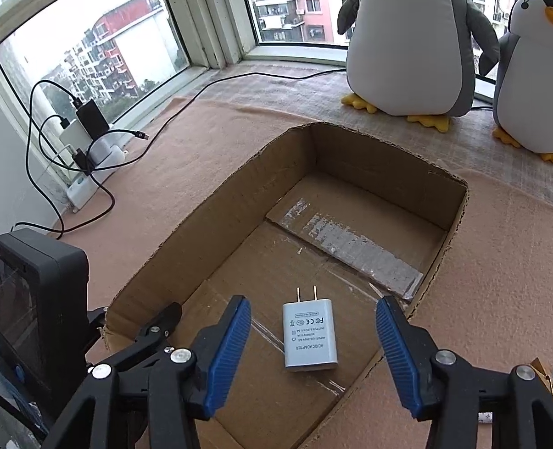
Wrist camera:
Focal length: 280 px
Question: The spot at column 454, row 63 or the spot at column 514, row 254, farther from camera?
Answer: The spot at column 454, row 63 is the farther one.

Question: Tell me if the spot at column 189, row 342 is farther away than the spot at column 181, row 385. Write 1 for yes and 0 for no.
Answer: 1

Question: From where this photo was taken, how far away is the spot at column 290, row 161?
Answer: It's roughly 274 mm from the lens.

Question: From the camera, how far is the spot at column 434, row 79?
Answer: It's roughly 265 mm from the lens.

